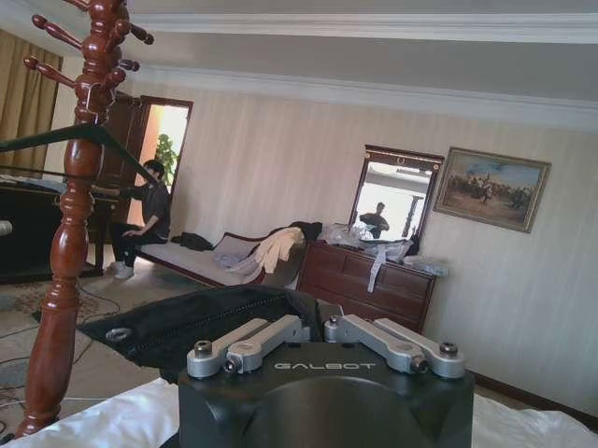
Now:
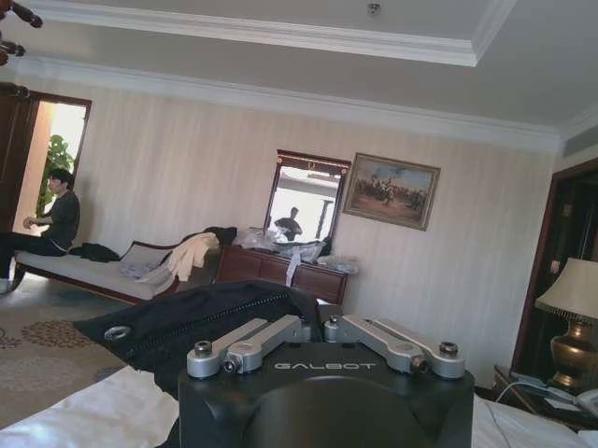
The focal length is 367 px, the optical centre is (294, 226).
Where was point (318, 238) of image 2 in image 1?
[405, 236]
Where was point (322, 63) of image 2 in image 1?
[416, 53]
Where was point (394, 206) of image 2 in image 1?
[493, 205]
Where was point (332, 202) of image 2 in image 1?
[422, 198]
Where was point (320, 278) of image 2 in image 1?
[405, 279]
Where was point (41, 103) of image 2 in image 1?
[152, 106]
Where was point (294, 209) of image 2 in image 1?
[381, 204]
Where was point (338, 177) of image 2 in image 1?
[429, 173]
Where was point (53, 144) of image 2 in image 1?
[161, 142]
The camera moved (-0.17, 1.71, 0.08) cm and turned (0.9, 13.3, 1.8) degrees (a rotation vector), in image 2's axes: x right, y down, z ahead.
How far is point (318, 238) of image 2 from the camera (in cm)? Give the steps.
In image 1: (405, 236)
Lens distortion: small
Without the rotation = (405, 236) rotated by (-0.9, -13.3, -1.8) degrees = (317, 239)
Parallax in x = 317 - 318 = -1 px, too small to triangulate
Depth by eye: about 361.8 cm
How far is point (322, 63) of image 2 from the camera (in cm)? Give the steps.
In image 1: (416, 53)
Lens distortion: small
Without the rotation = (416, 53) rotated by (-0.9, -13.3, -1.8) degrees = (321, 65)
Parallax in y = 65 - 63 = 2 px, too small to triangulate
Depth by eye: about 296.3 cm
